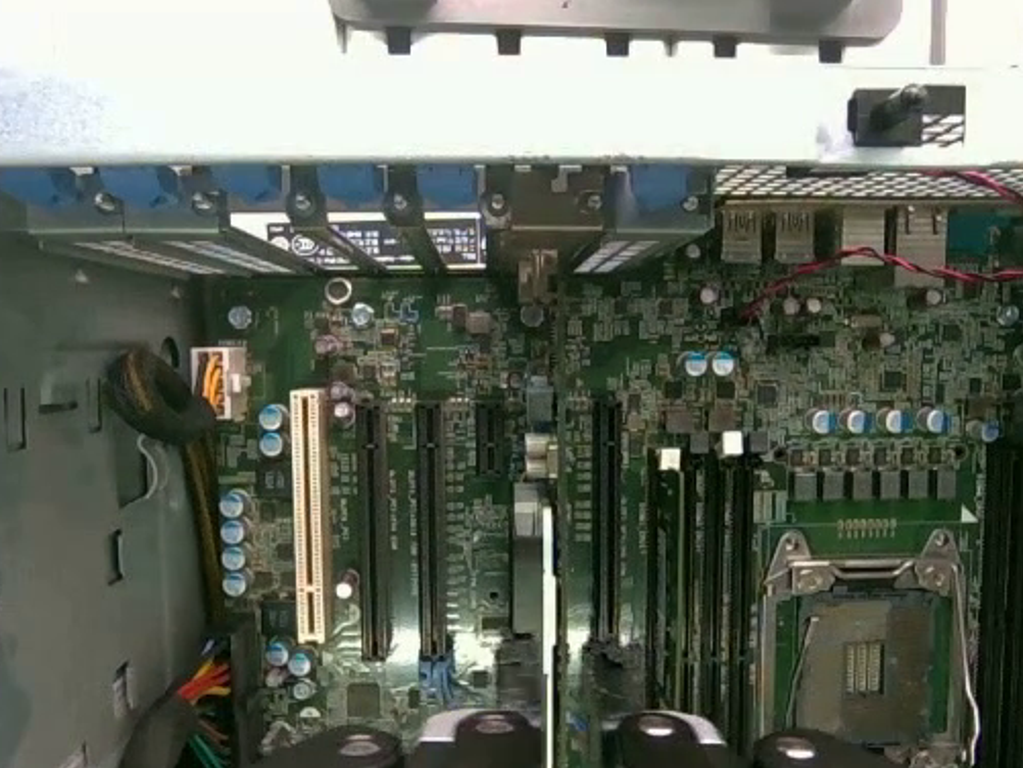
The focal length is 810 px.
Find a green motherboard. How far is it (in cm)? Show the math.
Pixel: (617, 497)
Edges: (232, 594), (982, 539)
Size in pixels = sqrt((982 - 232)**2 + (594 - 539)**2) = 752 px
Physical size ~ 26.9 cm
Depth = focal length * physical size / size in pixels = 810 * 26.9 / 752 = 29.0 cm
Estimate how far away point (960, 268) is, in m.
0.284
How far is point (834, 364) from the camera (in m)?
0.285
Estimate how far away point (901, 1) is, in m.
0.293
